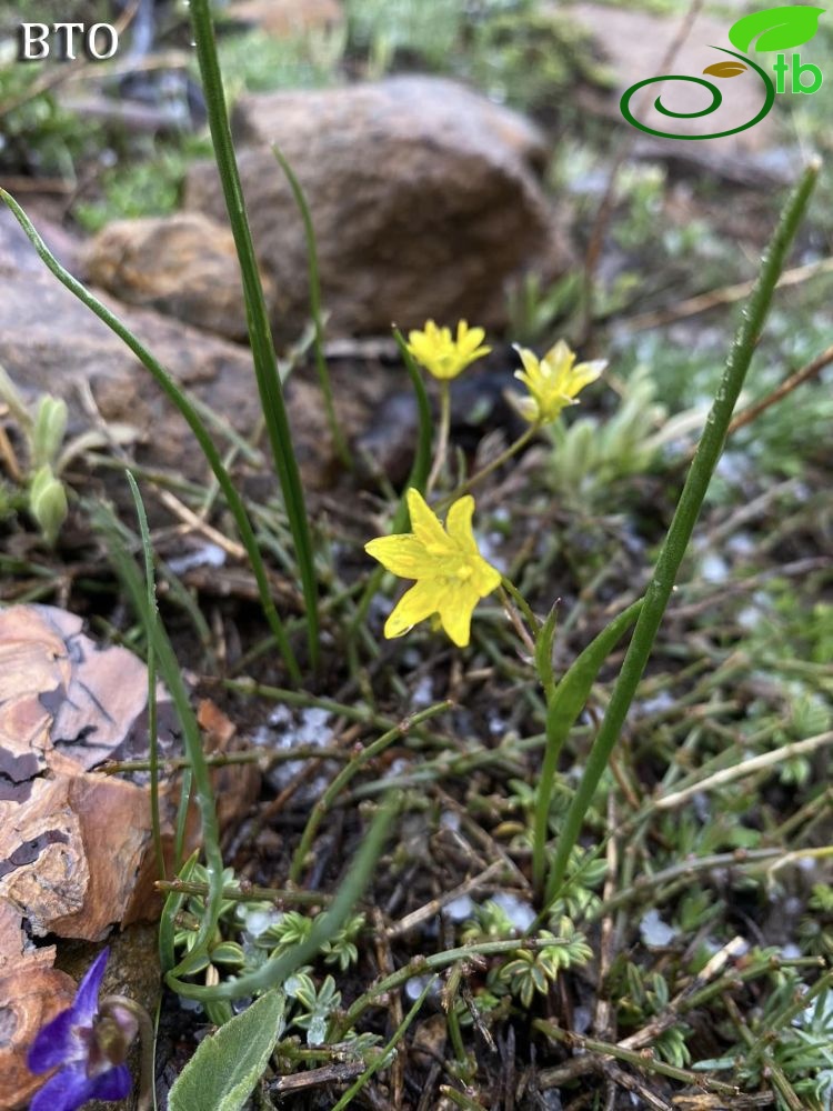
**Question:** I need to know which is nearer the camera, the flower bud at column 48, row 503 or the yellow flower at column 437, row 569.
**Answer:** The yellow flower.

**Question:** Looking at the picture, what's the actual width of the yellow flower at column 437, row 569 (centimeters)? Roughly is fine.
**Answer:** 2 cm.

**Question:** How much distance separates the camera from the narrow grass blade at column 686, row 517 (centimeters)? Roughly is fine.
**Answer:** 16 cm.

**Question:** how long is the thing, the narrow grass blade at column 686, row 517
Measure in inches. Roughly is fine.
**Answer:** 4 in.

